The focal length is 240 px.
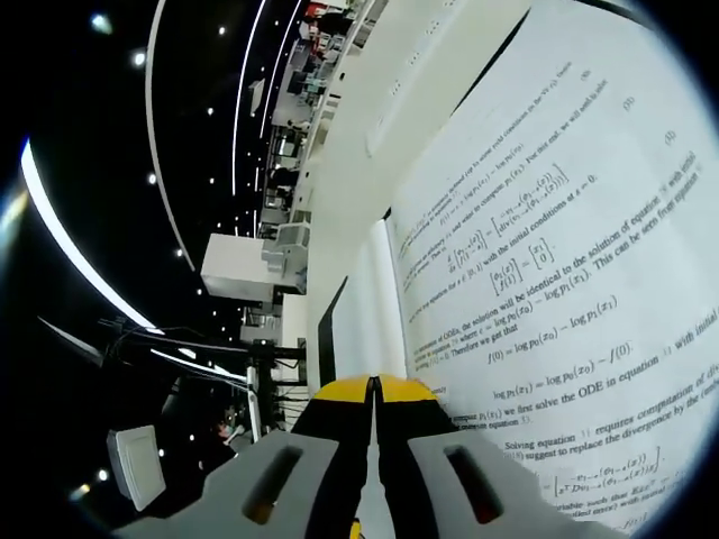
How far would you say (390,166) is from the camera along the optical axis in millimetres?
187

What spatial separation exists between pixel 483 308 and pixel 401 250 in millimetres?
63

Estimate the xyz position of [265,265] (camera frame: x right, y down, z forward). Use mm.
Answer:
(-1882, -164, 4016)

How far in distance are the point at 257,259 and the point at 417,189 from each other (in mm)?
4431

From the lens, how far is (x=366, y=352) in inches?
6.56

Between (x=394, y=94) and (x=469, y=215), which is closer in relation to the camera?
(x=469, y=215)

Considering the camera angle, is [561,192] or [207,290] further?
[207,290]

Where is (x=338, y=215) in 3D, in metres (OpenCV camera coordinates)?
(-0.047, -0.091, 0.354)

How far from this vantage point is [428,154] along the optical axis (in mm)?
110

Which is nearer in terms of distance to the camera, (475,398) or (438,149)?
(475,398)

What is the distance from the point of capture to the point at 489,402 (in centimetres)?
6.0

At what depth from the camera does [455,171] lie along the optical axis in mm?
90

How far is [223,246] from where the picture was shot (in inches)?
156.71

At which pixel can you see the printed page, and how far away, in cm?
(540, 282), 5.3 cm

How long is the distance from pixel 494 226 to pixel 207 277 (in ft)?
15.633

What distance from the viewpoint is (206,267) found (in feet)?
12.225

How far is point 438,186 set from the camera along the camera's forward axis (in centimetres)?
10.0

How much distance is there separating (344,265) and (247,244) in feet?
14.796
